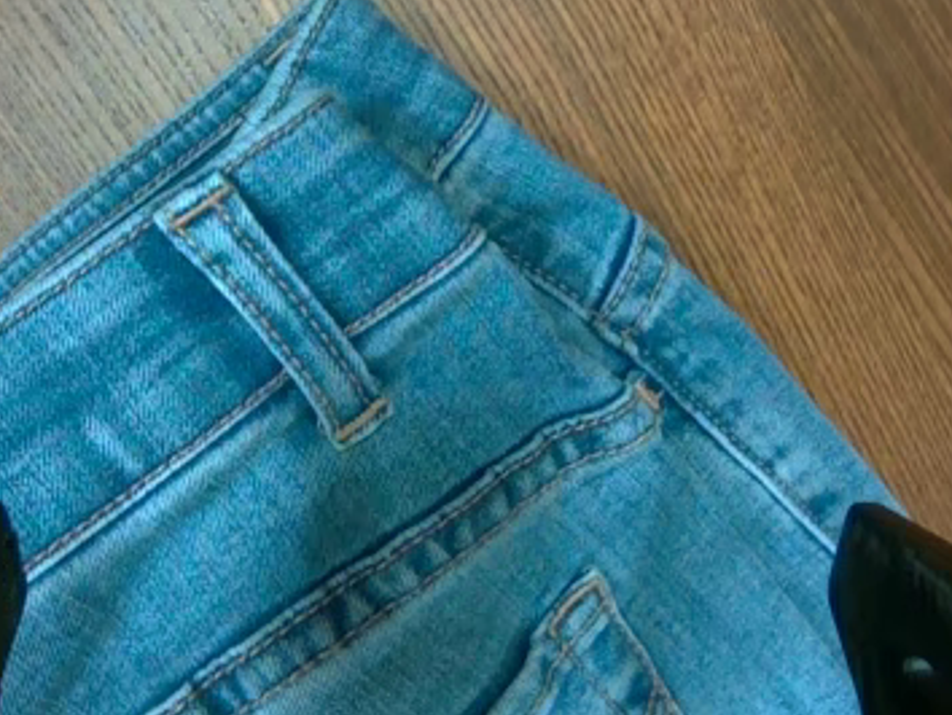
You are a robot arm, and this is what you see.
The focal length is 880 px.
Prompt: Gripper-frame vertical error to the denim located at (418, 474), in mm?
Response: Shift 48 millimetres down.

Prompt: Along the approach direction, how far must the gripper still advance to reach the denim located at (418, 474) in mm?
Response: Around 66 millimetres to go.

